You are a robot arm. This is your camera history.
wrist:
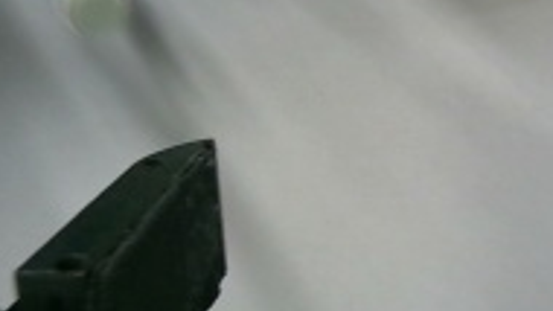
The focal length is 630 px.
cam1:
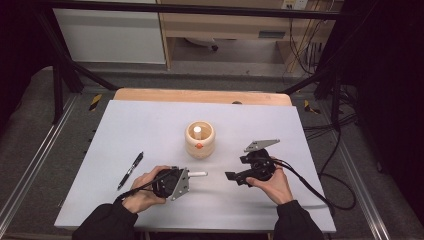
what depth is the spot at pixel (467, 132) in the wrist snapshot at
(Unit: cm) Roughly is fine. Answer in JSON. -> {"result_cm": 19}
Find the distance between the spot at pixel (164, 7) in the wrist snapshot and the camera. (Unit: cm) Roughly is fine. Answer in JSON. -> {"result_cm": 27}
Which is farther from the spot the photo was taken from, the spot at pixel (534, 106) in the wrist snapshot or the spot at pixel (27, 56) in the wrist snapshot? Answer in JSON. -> {"result": "spot at pixel (27, 56) in the wrist snapshot"}
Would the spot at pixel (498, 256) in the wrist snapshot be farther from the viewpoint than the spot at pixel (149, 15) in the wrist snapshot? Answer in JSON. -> {"result": false}
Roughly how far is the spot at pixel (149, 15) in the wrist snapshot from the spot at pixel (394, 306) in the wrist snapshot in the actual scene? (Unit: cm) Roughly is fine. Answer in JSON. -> {"result_cm": 16}
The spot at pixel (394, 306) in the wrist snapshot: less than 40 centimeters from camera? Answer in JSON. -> {"result": true}
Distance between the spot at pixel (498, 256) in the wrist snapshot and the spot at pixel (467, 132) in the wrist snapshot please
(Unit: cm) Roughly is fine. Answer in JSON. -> {"result_cm": 4}
